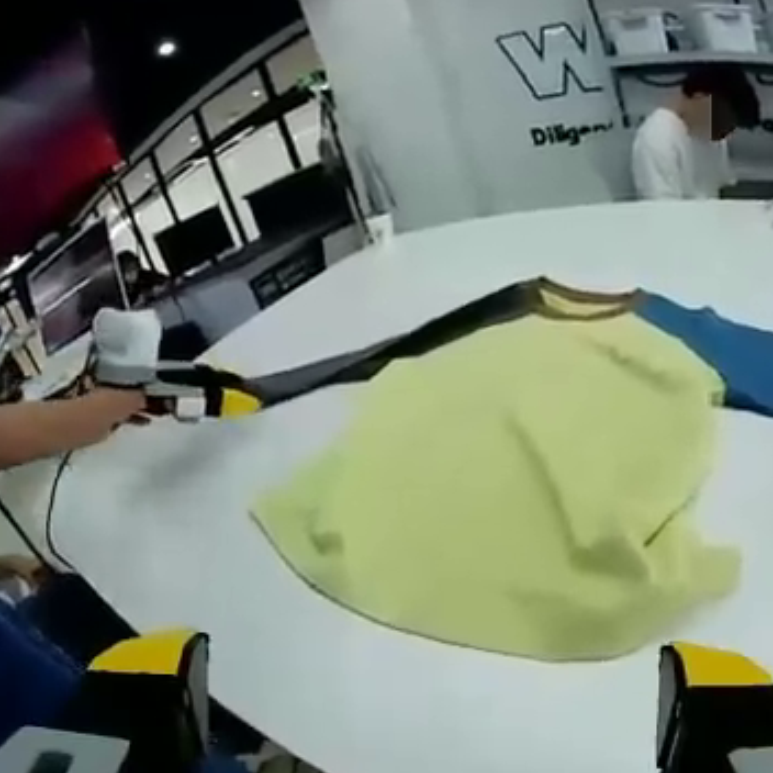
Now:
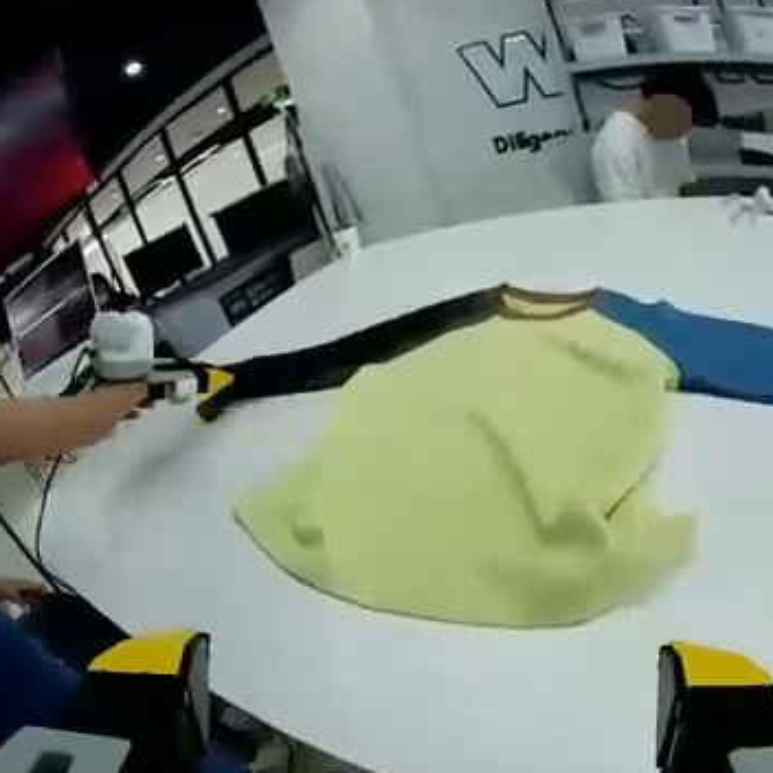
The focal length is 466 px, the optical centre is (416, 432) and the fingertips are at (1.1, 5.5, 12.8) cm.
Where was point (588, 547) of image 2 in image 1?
[627, 580]
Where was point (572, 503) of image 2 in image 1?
[610, 529]
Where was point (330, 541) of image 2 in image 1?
[349, 549]
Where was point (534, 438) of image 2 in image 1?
[570, 448]
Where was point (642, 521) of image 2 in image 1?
[683, 550]
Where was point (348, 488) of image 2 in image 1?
[370, 492]
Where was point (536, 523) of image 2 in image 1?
[571, 545]
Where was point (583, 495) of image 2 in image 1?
[622, 518]
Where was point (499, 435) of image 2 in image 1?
[535, 446]
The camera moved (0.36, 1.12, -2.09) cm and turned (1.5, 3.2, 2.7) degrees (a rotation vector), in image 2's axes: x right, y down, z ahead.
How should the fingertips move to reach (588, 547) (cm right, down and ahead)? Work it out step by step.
Same point in image 1: (627, 580)
Lens distortion: too large to triangulate
Depth ≈ 22.9 cm
Right of the camera ≈ 9.1 cm
Down from the camera ≈ 6.0 cm
From the fingertips = (right, down, depth) - fingertips = (9.1, 6.0, 22.9) - (1.1, 5.5, 12.8) = (8.0, 0.5, 10.1) cm
If I closed now, would that point be between the fingertips? no
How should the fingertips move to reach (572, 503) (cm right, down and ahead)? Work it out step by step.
Same point in image 1: (610, 529)
Lens distortion: too large to triangulate
Depth ≈ 25.4 cm
Right of the camera ≈ 8.9 cm
Down from the camera ≈ 4.1 cm
From the fingertips = (right, down, depth) - fingertips = (8.9, 4.1, 25.4) - (1.1, 5.5, 12.8) = (7.8, -1.4, 12.6) cm
If I closed now, would that point be between the fingertips? no
